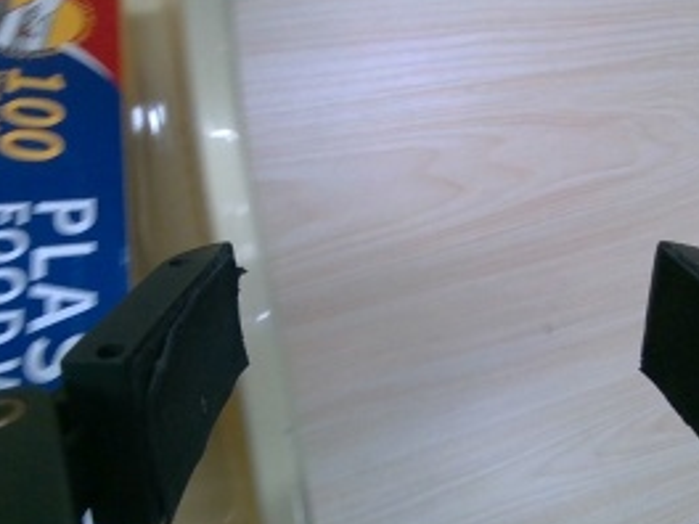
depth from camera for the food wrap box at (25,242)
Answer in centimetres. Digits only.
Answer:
15.6
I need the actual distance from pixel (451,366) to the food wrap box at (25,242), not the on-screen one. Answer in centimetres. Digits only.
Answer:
21.0
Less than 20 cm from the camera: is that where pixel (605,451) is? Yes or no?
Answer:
no
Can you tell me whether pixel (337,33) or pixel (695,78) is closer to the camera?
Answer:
pixel (337,33)
